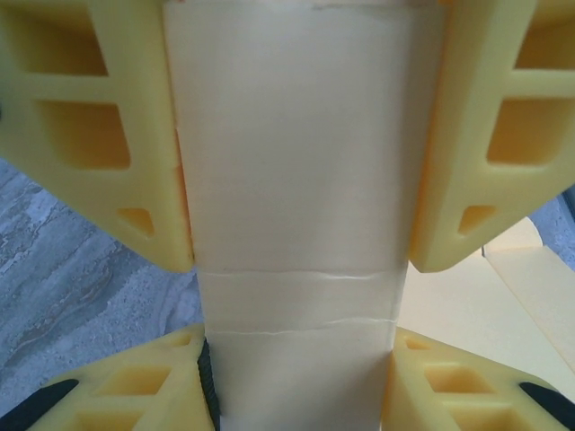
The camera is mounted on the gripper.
**what's the gap in depth from the spot at (225, 116) to the spot at (247, 417)**
2.6 cm.

**I'd like the distance from the camera to the paper box at (296, 162).**
5.9 cm.

**From the camera, how far is the spot at (557, 38)?**
4.5 cm.

**ok so the spot at (367, 223) and the spot at (547, 227), which one is further away from the camera in this shot**
The spot at (547, 227).

